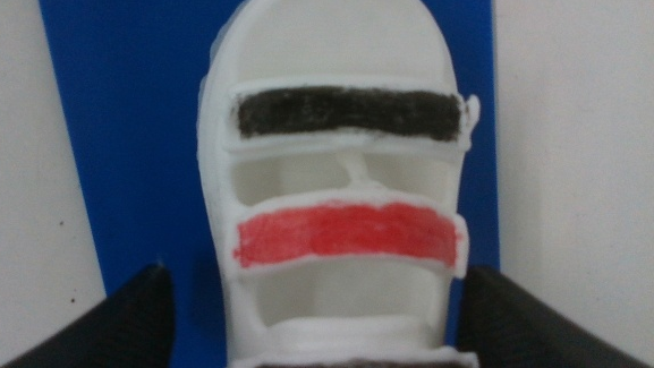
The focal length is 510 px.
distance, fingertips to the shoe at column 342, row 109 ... 48 millimetres
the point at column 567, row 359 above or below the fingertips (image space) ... below
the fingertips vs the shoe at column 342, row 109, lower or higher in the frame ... lower
